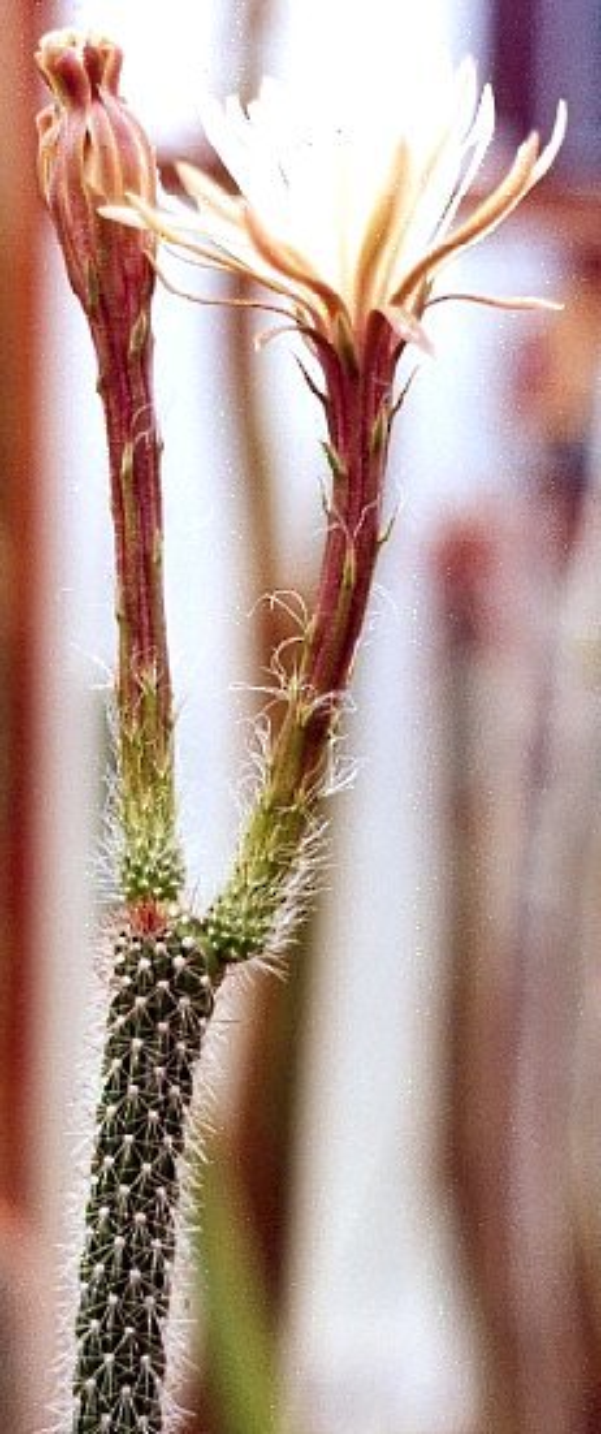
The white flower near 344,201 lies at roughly 0.36 meters from the camera.
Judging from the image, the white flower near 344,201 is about 0.06 meters long.
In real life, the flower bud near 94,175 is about 0.04 meters long.
